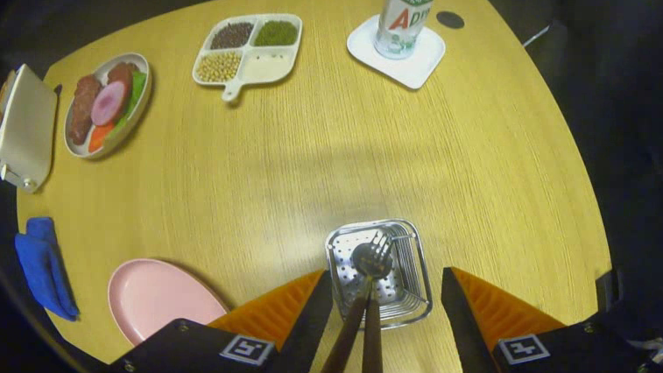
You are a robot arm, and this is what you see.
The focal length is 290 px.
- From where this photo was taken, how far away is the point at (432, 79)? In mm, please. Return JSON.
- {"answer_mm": 405}
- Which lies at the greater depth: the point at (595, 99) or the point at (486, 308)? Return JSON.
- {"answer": "point at (595, 99)"}
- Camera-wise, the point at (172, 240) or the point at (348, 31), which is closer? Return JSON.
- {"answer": "point at (172, 240)"}
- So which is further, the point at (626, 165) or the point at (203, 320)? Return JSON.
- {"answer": "point at (626, 165)"}
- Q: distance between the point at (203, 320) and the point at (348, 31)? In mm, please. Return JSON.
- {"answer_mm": 539}
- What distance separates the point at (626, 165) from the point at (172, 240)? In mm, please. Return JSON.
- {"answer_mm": 934}
